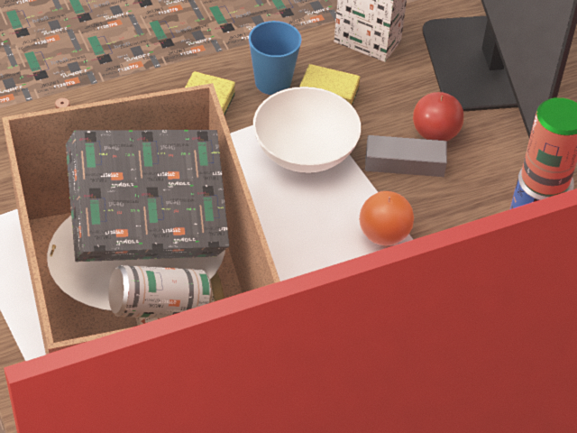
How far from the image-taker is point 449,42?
236.9 cm

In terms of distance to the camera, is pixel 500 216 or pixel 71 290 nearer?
pixel 500 216

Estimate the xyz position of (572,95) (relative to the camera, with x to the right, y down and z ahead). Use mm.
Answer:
(475, -202, 2314)

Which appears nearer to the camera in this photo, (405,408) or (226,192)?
(405,408)

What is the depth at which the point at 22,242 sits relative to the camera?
2.061 m

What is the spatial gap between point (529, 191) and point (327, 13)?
1.622 metres

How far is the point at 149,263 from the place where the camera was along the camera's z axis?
6.368ft

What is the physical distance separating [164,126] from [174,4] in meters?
1.413

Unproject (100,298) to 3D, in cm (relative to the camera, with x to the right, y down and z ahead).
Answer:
(-25.5, 11.1, 187.8)

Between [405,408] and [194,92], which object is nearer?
[405,408]

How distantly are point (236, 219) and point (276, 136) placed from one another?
29.6 centimetres

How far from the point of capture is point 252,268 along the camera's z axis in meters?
1.891

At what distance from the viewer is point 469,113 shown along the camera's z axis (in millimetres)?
2276

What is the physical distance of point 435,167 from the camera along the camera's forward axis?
7.103 ft

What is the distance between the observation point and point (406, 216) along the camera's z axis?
204.1 cm

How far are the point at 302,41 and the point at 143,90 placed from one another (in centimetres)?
29.2

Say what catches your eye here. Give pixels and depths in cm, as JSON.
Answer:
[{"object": "sponge", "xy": [332, 81], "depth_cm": 227.1}, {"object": "monitor", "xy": [509, 41], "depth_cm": 216.4}]

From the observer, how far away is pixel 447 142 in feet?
7.318
